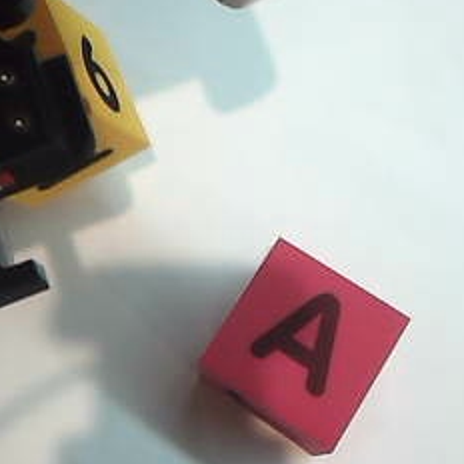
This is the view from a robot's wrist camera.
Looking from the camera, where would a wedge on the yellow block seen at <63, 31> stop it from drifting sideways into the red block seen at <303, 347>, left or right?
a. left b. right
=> b
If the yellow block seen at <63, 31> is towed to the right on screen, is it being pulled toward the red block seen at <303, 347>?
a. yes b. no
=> a
